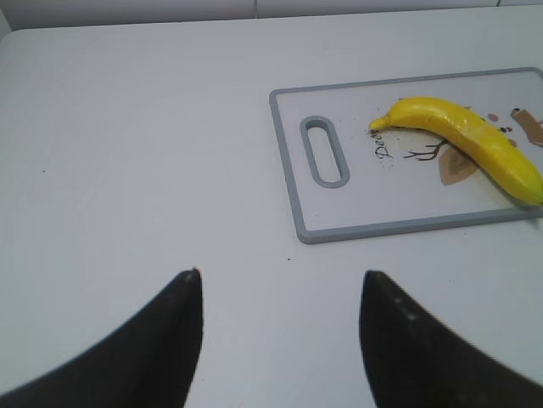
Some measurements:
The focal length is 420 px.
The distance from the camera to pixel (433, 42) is 603 millimetres.
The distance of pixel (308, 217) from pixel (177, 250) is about 128 millimetres.
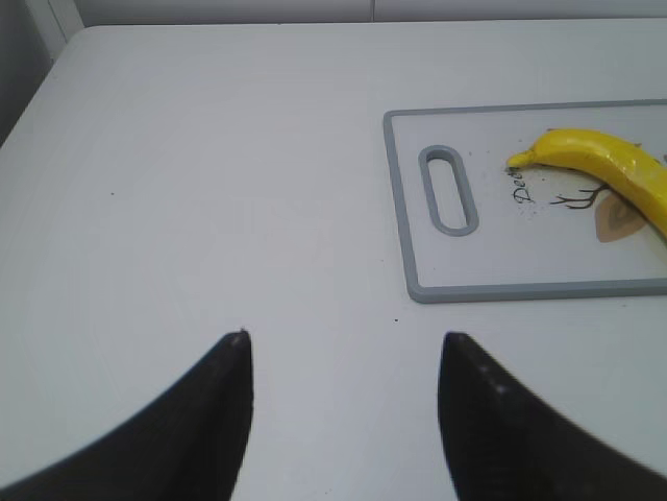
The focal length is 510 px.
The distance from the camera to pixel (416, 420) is 335 millimetres.
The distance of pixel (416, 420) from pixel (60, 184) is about 379 millimetres.
